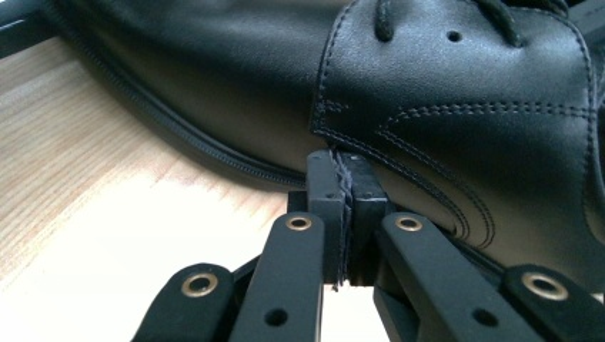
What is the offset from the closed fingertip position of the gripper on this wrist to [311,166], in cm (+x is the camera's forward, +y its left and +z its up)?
(-1.6, 0.7, 0.4)

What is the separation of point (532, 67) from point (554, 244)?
58mm

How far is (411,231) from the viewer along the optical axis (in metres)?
0.069

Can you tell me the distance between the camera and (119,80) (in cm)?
13.0

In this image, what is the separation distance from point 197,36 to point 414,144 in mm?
92

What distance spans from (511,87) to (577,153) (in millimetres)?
26

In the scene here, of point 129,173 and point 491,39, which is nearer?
point 491,39

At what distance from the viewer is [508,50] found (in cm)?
9.2

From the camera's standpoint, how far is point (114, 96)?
0.445 ft

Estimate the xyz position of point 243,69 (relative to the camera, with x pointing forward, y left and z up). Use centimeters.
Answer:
(10.6, 2.0, 3.5)

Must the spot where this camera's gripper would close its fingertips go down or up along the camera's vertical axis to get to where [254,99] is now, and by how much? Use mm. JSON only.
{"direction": "up", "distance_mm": 28}

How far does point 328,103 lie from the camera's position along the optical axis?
101 mm

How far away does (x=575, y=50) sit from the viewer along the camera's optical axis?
89 mm

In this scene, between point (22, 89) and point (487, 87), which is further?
point (22, 89)

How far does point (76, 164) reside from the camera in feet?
0.403

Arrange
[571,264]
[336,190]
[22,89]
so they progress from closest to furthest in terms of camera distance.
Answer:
[336,190], [571,264], [22,89]

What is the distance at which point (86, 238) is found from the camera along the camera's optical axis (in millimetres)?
114

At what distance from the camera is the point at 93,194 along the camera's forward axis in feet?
0.395

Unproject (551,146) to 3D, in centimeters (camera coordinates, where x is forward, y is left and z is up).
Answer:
(8.9, -7.2, 0.7)

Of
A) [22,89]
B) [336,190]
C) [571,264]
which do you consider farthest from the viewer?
[22,89]

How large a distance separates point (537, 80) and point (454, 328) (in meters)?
0.081

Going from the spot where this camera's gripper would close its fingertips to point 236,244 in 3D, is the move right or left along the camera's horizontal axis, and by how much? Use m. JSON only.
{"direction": "left", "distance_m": 0.038}

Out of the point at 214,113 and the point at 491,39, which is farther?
the point at 214,113

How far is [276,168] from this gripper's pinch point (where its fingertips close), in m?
0.031

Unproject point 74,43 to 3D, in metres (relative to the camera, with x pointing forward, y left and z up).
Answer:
(0.137, 0.102, 0.057)

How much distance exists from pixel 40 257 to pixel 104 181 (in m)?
0.033
